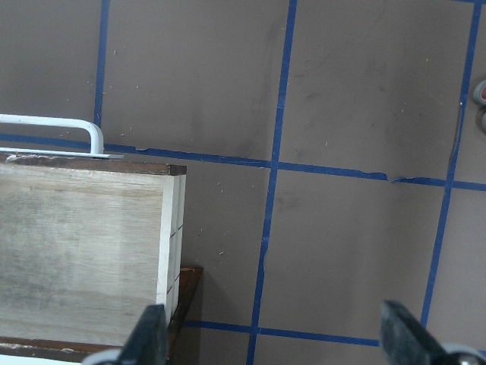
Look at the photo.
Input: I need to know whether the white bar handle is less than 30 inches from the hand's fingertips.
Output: Yes
